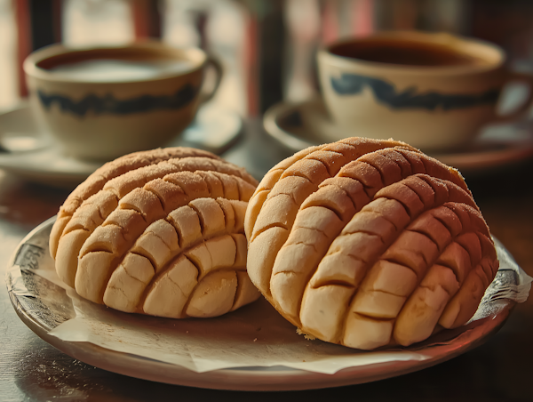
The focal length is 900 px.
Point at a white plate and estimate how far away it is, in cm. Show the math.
Position in the image: (59, 308)
Edges: (17, 311), (486, 340)
Span in the image = √((486 − 17)² + (340 − 311)²) = 470 px
Real span ≈ 18.3 cm
Distance = focal length × real span ÷ span in the image = 900 × 18.3 ÷ 470 = 35.0 cm
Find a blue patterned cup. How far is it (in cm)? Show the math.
Position in the image: (416, 87)
Edges: (320, 80), (531, 92)
Span in the image = √((531 − 320)² + (92 − 80)²) = 211 px
Real span ≈ 13.8 cm
Distance = focal length × real span ÷ span in the image = 900 × 13.8 ÷ 211 = 58.9 cm
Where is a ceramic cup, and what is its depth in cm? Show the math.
Position in the image: (116, 95)
Edges: (31, 102), (216, 88)
Span in the image = √((216 − 31)² + (102 − 88)²) = 186 px
Real span ≈ 11.7 cm
Distance = focal length × real span ÷ span in the image = 900 × 11.7 ÷ 186 = 56.6 cm
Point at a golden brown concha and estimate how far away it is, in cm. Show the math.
Position in the image: (368, 243)
Edges: (245, 218), (496, 269)
Span in the image = √((496 − 245)² + (269 − 218)²) = 256 px
Real span ≈ 9.9 cm
Distance = focal length × real span ÷ span in the image = 900 × 9.9 ÷ 256 = 34.8 cm
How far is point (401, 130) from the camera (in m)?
0.59
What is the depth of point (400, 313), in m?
0.34
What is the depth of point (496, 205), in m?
0.53
